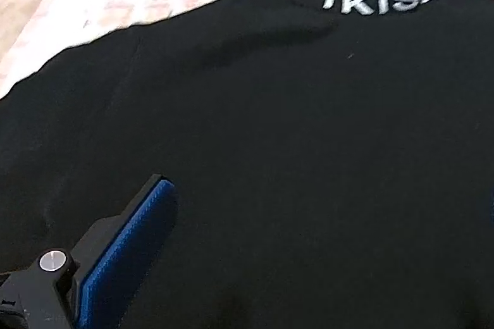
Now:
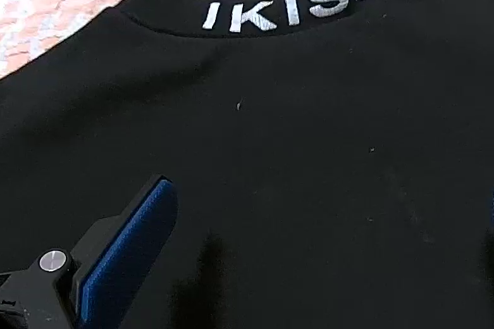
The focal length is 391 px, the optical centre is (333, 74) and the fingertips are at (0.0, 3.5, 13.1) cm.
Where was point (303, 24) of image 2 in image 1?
[389, 14]
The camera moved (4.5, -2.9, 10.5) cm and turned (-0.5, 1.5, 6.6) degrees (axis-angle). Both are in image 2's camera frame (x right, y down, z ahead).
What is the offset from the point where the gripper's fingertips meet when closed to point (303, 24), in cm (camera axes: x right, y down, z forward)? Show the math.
Match in image 1: (389, 14)
Lens distortion: small
Without the rotation = (389, 14) rotated by (0.5, -1.5, -6.6) degrees = (371, 5)
Parallax in x = 371 - 303 = 68 px
Pixels from centre = 371 - 333 = 38 px
Depth = (focal length * move right - pixels from centre * move ahead) / parallax = (391 * 4.5 - 38 * 10.5) / 68 = (1759.5 - 399) / 68 = 1360.5 / 68 = 20.0 cm
Right of the camera = (x - centre x) * depth / focal length = (303 - 333) * 20.0 / 391 = -1.5 cm
Down from the camera = (y - centre y) * depth / focal length = (24 - 74) * 20.0 / 391 = -2.6 cm
From the fingertips = (right, down, depth) - fingertips = (-1.5, -2.6, 20.0) - (0.0, 3.5, 13.1) = (-1.5, -6.1, 6.9) cm
Between the fingers? no
